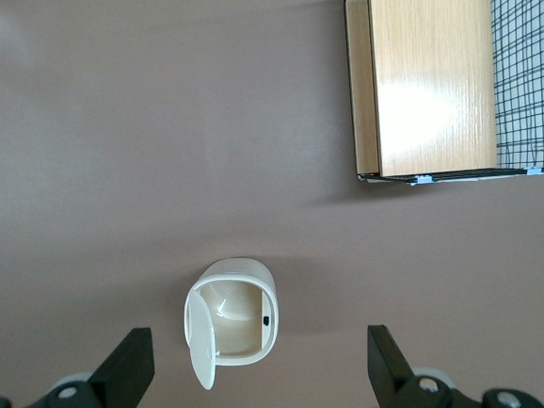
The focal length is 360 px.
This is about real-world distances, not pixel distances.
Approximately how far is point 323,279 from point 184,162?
1.055ft

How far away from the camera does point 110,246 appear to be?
2.138ft

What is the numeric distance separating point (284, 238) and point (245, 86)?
0.28 meters

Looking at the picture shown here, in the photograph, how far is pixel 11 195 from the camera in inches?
25.46

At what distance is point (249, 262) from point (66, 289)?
1.103 feet

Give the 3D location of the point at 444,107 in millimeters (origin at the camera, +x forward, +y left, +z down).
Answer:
(485, -237, -132)

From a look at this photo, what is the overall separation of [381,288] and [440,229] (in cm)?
15.0

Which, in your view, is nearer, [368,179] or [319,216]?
[368,179]

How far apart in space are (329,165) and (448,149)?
203 mm

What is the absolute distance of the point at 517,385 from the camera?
26.03 inches

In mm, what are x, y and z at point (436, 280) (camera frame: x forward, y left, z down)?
(648, -299, 139)

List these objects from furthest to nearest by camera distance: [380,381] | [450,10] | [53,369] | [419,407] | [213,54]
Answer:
[53,369] > [213,54] > [450,10] > [380,381] > [419,407]

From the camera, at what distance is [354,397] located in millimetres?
668

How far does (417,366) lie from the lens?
66.1 centimetres

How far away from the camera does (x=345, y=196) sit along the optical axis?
25.12 inches

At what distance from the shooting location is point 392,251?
645 mm

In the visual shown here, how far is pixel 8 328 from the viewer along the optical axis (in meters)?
0.67

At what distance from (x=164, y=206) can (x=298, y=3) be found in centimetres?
42.2

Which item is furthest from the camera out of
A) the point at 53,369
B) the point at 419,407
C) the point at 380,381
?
the point at 53,369

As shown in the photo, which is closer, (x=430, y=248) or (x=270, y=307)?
(x=270, y=307)

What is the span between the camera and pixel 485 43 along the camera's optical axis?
0.48 meters

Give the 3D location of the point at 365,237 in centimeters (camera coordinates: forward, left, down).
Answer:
(64.4, -16.8, 6.1)
